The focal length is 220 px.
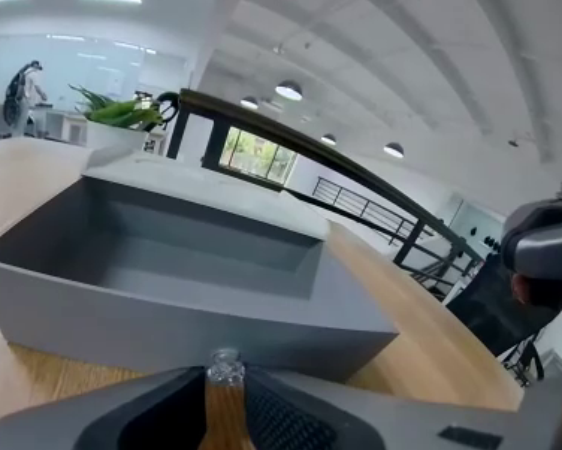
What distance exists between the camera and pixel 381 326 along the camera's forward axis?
0.16 meters

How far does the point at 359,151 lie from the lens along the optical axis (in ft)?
22.13

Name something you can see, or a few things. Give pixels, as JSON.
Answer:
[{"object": "small clear knob", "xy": [226, 364]}]

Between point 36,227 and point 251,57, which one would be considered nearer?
point 36,227

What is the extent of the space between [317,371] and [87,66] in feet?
20.29

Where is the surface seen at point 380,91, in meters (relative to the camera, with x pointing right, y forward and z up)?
(2.407, 5.060, 3.112)

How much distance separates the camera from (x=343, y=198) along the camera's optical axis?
7.00 m

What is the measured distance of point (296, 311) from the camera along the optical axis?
20.9 cm

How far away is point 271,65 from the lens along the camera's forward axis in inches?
208.79

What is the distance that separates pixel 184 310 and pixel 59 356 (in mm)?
94

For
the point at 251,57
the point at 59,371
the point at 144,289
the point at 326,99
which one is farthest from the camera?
the point at 326,99

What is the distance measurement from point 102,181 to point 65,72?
604.2cm

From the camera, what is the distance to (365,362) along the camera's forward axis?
0.501 feet

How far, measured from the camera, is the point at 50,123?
2.91 metres

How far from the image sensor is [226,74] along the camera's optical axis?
5424mm

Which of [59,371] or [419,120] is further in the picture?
[419,120]

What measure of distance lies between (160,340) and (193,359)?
0.02 m

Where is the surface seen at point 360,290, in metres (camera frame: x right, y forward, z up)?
(0.070, 0.190, -0.054)
